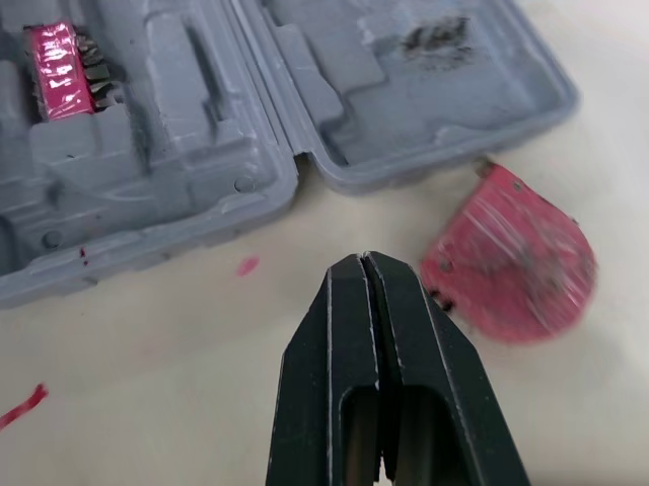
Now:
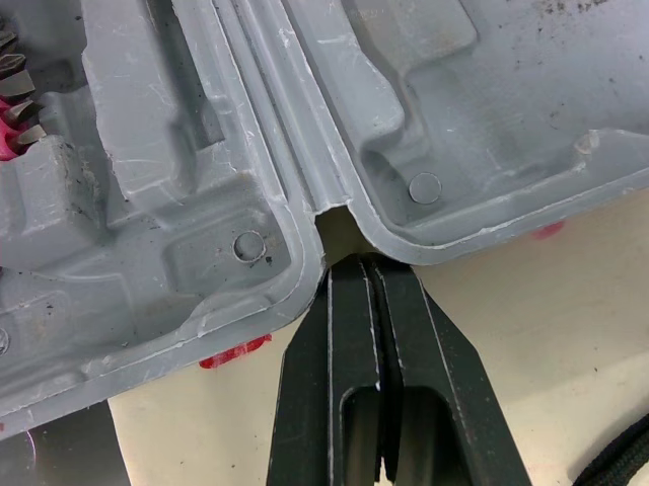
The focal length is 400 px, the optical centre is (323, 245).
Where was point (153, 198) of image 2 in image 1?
moved
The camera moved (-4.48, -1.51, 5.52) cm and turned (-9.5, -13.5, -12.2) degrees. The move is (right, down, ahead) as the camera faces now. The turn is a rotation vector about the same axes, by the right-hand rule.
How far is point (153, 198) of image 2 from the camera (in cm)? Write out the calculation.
In image 1: it moved, so can't triangulate
Depth by eye ~ 9.7 cm
